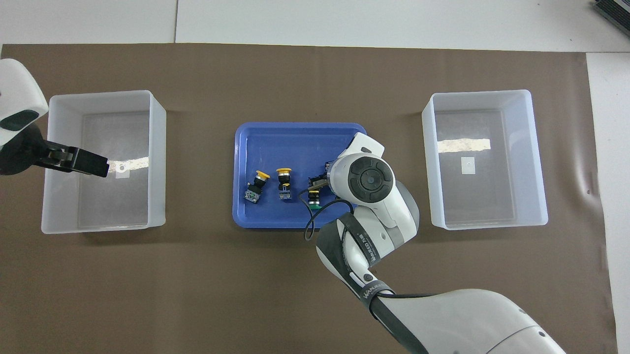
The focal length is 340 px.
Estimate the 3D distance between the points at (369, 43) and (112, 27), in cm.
71.3
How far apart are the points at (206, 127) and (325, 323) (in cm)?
58.5
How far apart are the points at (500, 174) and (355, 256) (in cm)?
56.8
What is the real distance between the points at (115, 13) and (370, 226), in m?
0.929
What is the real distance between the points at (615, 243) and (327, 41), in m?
0.916
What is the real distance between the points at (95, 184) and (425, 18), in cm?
99.3
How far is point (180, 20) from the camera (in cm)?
93.7
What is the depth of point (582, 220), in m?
0.869
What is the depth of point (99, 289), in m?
0.824
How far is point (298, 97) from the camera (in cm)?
91.3
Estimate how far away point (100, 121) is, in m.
0.893
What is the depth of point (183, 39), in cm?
92.9
